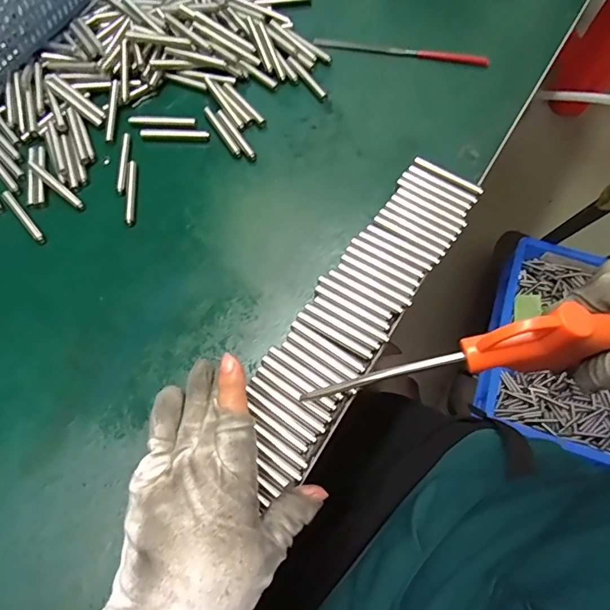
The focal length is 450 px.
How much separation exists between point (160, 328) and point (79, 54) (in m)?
0.27

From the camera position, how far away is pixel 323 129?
38.8 cm

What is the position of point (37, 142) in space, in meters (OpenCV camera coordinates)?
(-0.230, -0.140, 0.388)

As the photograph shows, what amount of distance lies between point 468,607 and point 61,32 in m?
0.57

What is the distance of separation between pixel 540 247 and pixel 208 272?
87.6 centimetres

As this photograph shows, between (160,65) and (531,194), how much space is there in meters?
1.38

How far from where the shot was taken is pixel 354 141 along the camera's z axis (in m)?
0.38

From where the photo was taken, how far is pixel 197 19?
402 millimetres

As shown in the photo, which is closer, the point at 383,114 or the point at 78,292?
the point at 78,292

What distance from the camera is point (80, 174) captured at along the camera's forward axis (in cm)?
37.3

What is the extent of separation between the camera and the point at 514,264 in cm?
96.0

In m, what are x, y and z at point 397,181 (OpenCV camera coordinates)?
(0.073, -0.098, 0.358)

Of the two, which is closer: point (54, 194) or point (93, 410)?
point (93, 410)

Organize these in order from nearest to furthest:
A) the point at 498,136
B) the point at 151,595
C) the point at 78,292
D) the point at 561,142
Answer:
the point at 151,595
the point at 78,292
the point at 498,136
the point at 561,142

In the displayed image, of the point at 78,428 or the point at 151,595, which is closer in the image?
the point at 151,595

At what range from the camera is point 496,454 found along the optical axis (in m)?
0.41

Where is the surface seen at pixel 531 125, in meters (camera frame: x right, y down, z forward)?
(0.642, -0.508, 1.274)

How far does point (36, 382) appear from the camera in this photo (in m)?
0.31

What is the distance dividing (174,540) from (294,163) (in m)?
0.29

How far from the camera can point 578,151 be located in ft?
4.12

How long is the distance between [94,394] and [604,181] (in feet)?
4.79

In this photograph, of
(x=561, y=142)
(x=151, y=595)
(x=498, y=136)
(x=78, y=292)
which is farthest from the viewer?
(x=561, y=142)

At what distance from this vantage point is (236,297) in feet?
1.08
